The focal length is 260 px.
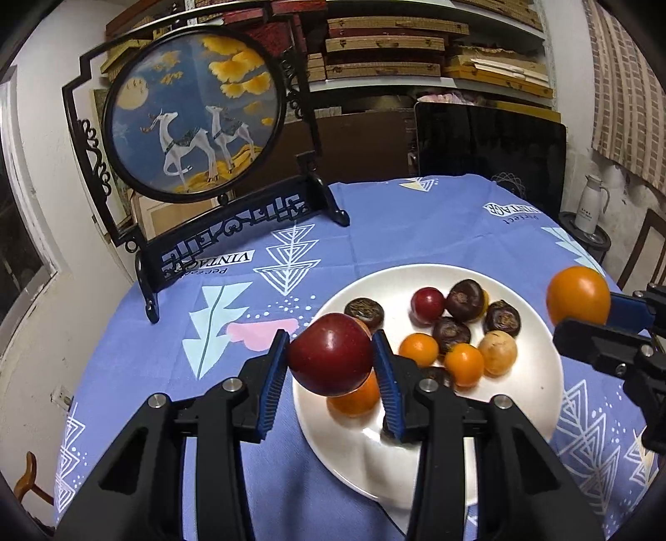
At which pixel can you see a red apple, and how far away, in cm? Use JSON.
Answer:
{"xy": [331, 360], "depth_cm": 10.2}

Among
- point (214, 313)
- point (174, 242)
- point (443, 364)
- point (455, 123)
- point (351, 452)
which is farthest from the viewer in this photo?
point (455, 123)

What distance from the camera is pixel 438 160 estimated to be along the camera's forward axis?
995 mm

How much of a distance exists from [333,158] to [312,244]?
796mm

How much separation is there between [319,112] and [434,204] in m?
0.822

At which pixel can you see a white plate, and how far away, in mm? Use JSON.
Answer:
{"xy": [537, 346], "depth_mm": 189}

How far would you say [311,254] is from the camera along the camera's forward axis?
40.6cm

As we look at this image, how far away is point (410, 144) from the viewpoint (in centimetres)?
102.3

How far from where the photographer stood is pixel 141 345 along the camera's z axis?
0.293 m

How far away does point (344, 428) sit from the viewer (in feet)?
0.600

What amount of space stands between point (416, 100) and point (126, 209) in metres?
1.632

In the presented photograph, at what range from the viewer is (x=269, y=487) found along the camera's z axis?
15.2cm

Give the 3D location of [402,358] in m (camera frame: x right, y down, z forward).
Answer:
(0.029, 0.034, 0.095)

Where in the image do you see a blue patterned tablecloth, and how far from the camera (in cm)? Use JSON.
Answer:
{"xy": [416, 225], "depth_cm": 42.6}

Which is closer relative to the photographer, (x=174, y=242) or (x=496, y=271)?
(x=496, y=271)

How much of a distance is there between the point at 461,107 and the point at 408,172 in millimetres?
413

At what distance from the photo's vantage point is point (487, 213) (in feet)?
1.350

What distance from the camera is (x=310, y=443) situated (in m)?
0.155

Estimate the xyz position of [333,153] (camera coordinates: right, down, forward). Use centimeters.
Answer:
(1.9, -53.8, 106.3)

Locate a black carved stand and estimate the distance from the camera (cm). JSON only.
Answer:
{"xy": [231, 229], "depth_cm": 42.6}

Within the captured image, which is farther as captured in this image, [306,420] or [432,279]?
[432,279]
